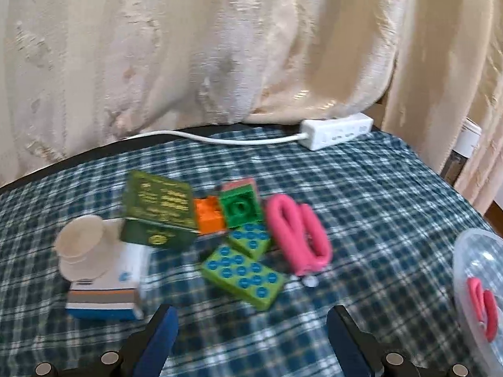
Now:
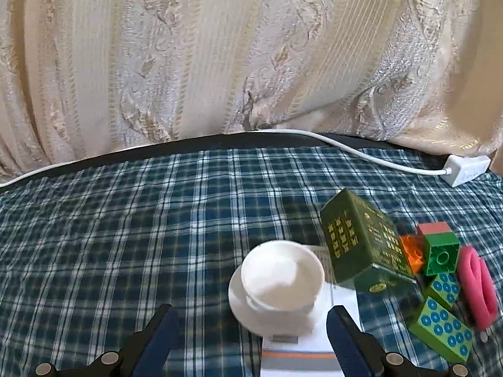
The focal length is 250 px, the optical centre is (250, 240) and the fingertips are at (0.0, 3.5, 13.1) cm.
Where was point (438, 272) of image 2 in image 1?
[243, 223]
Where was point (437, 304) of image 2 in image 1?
[231, 250]
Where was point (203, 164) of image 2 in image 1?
[77, 175]
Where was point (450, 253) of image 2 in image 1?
[248, 203]
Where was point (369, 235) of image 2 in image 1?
[136, 198]
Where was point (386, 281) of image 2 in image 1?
[158, 232]
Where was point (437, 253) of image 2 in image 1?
[231, 205]
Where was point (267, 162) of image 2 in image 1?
[124, 163]
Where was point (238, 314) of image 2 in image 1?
[63, 271]
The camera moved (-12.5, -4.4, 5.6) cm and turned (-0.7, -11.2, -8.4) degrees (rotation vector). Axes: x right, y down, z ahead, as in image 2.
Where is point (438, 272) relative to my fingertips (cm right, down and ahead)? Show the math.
Match in image 1: (243, 223)
Lens distortion: too large to triangulate
Depth: about 17.3 cm
Right of the camera: about 16.6 cm
Down from the camera: about 2.8 cm
From the fingertips = (right, down, depth) - fingertips = (16.6, 2.8, 17.3) - (0.0, 3.5, 13.1) = (16.6, -0.7, 4.2) cm
Between the fingers? no
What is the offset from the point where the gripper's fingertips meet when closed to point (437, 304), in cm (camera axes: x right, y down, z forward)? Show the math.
Match in image 1: (231, 250)
Lens distortion: too large to triangulate
Depth: about 15.4 cm
Right of the camera: about 15.0 cm
Down from the camera: about 5.2 cm
From the fingertips = (right, down, depth) - fingertips = (15.0, 5.2, 15.4) - (0.0, 3.5, 13.1) = (15.0, 1.7, 2.3) cm
Between the fingers? no
